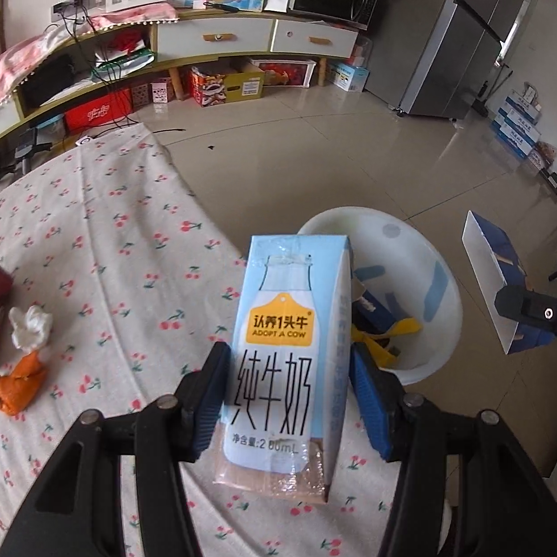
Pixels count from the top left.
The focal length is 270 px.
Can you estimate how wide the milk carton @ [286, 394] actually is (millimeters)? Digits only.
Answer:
46
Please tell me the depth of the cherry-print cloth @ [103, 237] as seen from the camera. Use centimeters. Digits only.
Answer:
19
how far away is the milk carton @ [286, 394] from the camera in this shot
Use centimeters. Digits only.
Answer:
9
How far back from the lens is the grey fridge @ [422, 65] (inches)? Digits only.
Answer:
36
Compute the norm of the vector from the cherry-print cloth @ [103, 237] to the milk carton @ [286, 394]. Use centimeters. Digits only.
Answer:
20
